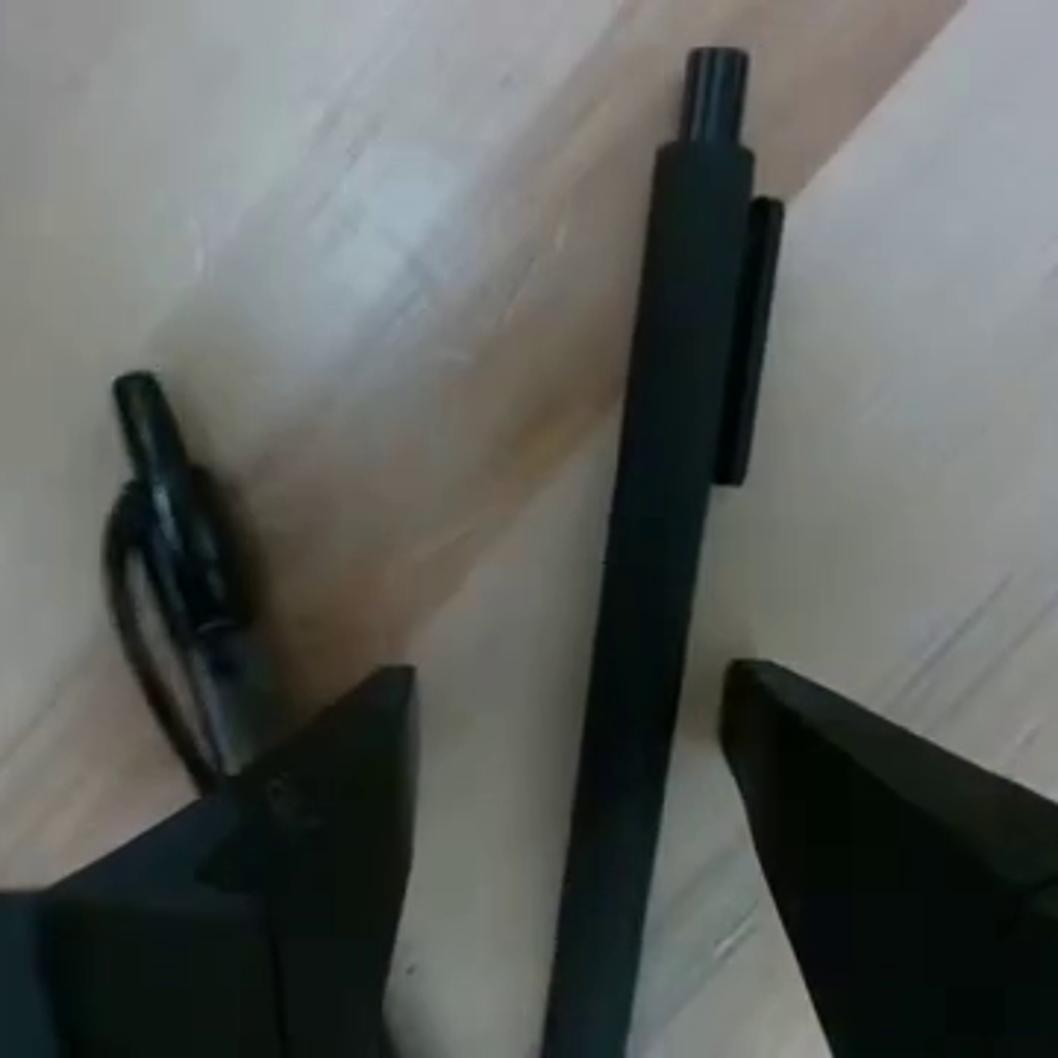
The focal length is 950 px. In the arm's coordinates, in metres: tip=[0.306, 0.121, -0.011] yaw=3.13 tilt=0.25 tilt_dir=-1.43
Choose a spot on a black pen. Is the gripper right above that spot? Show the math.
Black pen: pixel (653, 530)
Spot straight below the gripper: (573, 703)
Offset right in the picture ~ 0.008 m
Offset up in the picture ~ 0.020 m
Picture right, in the arm's axes = (cos(yaw), sin(yaw)) = (cos(3.13), sin(3.13)) = (-1.000, 0.012)
Picture up, in the arm's axes = (-sin(yaw), cos(yaw)) = (-0.012, -1.000)
Move = offset right * picture right + offset up * picture up = 0.008 * (-1.000, 0.012) + 0.020 * (-0.012, -1.000) = (-0.008, -0.020) m
Target = tip + move = (0.306, 0.121) + (-0.008, -0.020) = (0.298, 0.101) m
Length of the move = sqrt((-0.008)**2 + (-0.020)**2) = 0.022 m
Lined up (within 0.02 m)? 0.022 >= 0.02, so no
